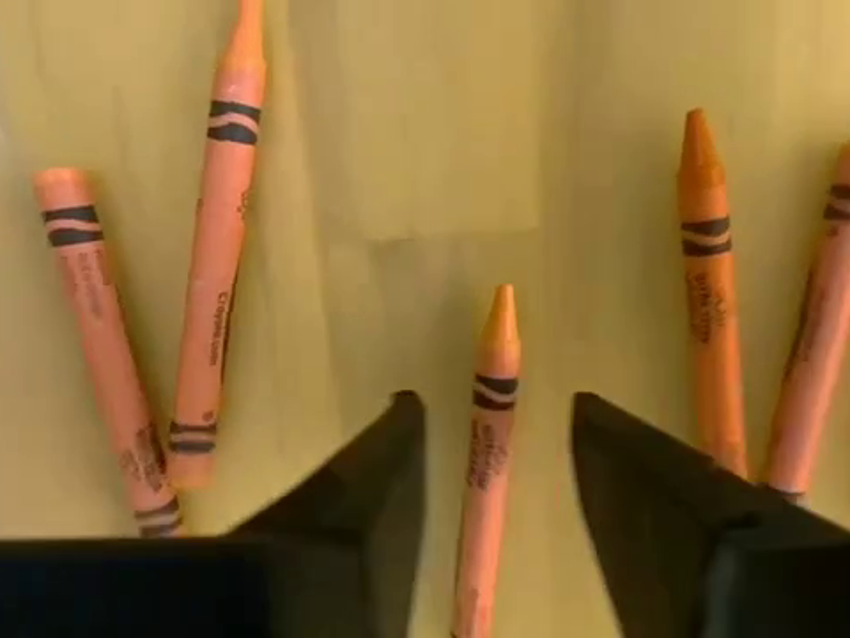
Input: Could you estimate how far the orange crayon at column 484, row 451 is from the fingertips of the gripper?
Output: 11 mm
